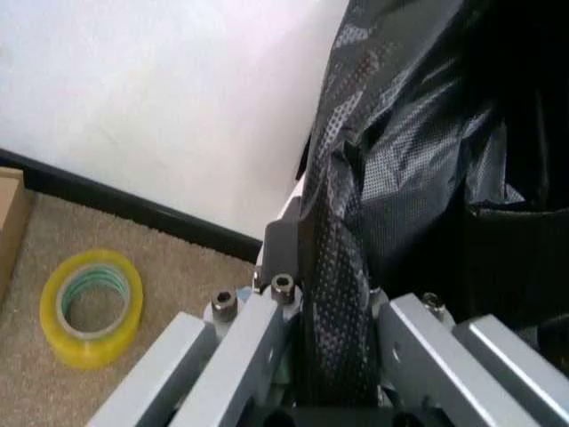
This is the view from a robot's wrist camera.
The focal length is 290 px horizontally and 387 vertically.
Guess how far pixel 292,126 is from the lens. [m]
approximately 0.422 m
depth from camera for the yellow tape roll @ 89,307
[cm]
approximately 42.8 cm
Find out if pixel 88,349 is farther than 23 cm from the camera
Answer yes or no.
yes
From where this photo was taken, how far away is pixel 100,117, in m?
approximately 0.420 m
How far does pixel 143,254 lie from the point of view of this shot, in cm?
approximately 50.1 cm
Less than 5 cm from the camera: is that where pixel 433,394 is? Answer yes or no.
no
